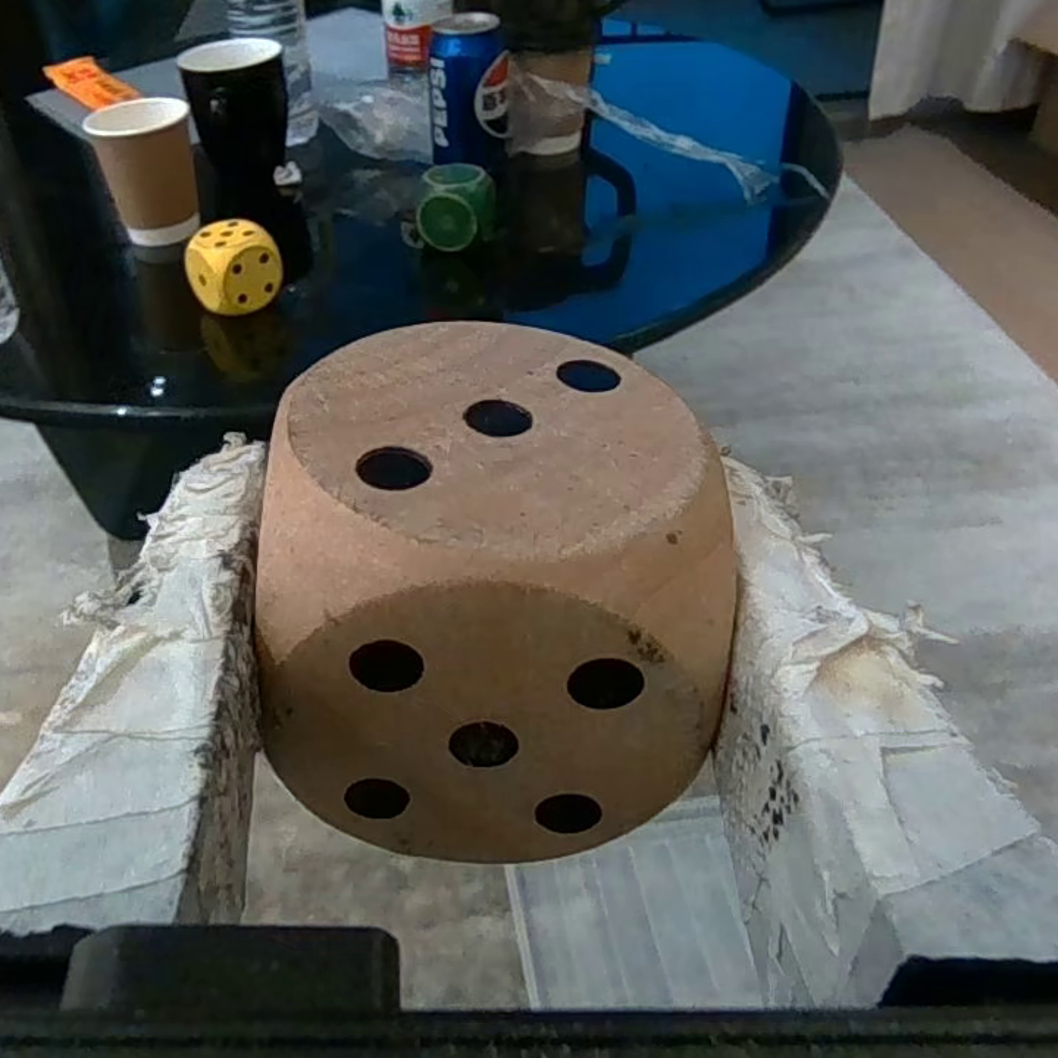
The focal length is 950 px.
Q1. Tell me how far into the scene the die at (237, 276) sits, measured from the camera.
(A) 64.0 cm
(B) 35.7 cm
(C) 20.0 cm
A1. (A)

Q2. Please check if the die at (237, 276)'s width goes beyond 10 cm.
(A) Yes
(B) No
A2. (B)

